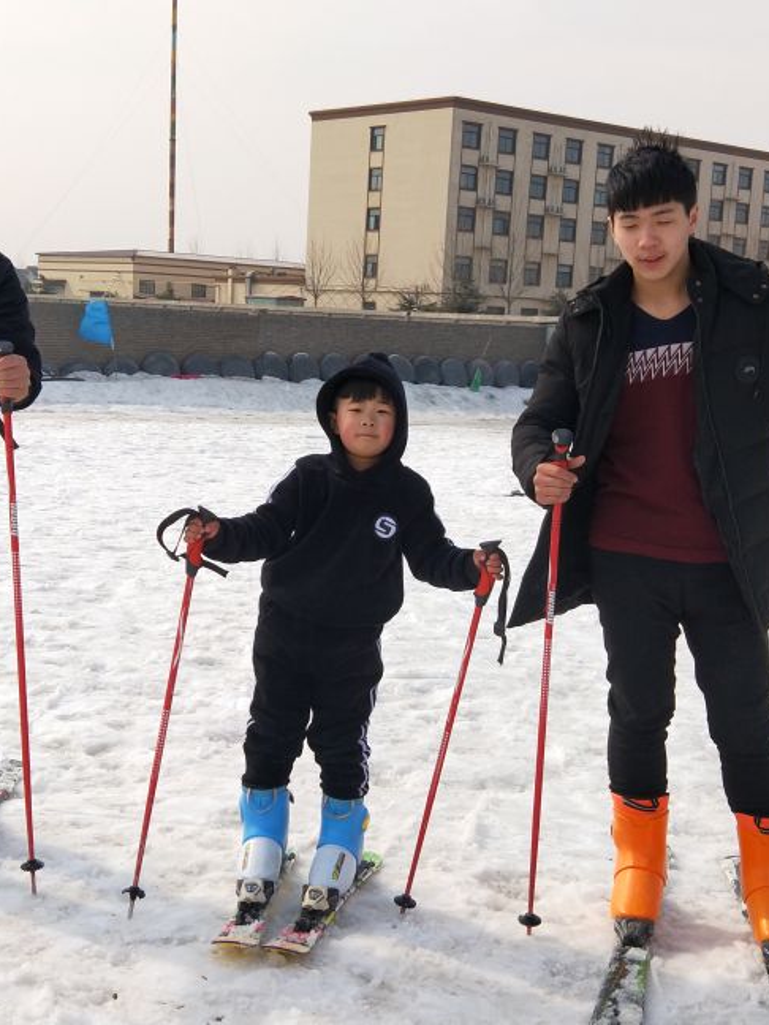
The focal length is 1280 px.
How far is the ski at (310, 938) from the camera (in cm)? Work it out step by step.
Opposite edges: (271, 952), (380, 854)
True span ≈ 34.3 cm
Span in the image = √((380 − 271)² + (952 − 854)²) = 147 px
Distance from the camera = focal length × true span / span in the image = 1280 × 34.3 / 147 = 298.7 cm
